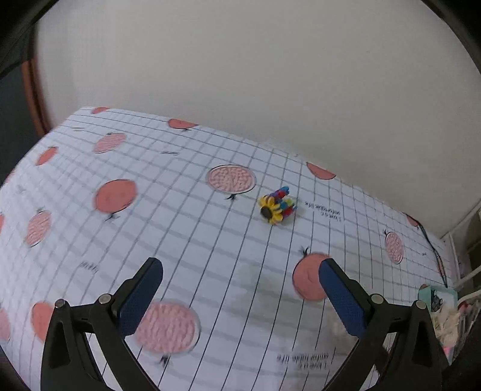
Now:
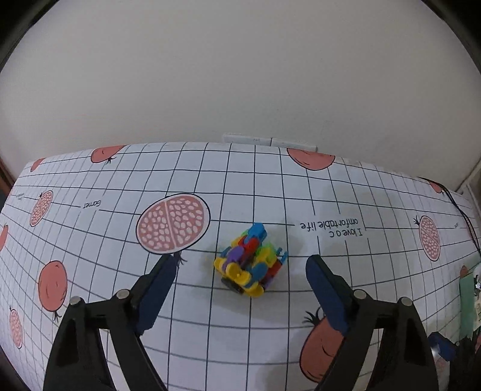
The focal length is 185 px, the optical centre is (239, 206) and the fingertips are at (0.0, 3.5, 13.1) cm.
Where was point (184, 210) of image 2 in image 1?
[240, 174]
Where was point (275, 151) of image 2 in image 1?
[299, 161]
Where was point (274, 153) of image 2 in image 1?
[298, 162]
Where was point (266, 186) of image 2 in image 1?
[290, 178]
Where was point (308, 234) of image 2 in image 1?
[308, 208]
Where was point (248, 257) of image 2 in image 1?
[279, 197]
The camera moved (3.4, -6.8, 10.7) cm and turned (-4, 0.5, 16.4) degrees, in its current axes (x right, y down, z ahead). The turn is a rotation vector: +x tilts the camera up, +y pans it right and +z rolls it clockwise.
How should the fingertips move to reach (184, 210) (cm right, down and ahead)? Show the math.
Same point in image 1: (240, 174)
Lens distortion: small
Corrected for the turn = (240, 174) rotated by (4, -0.5, -16.4) degrees = (227, 162)
Shift in y = 162 - 210 = -48 px
Pixels from centre = 162 - 206 = -44 px
Depth = (focal length * move down - pixels from centre * move ahead) / shift = (185 * (-6.8) - (-44) * 10.7) / (-48) = (-1258 - (-470.8)) / (-48) = -787.2 / (-48) = 16.4 cm
Right of the camera ≈ -5.1 cm
Down from the camera ≈ 0.3 cm
Offset = (right, down, depth) - fingertips = (-5.1, 0.3, 16.4) - (0.0, 3.5, 13.1) = (-5.1, -3.2, 3.3) cm
Between the fingers? no
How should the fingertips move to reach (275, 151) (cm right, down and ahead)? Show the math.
Same point in image 1: (299, 161)
Lens distortion: too large to triangulate
Depth ≈ 20.9 cm
Right of the camera ≈ 4.2 cm
Down from the camera ≈ -6.5 cm
Offset = (right, down, depth) - fingertips = (4.2, -6.5, 20.9) - (0.0, 3.5, 13.1) = (4.2, -10.0, 7.8) cm
Between the fingers? no
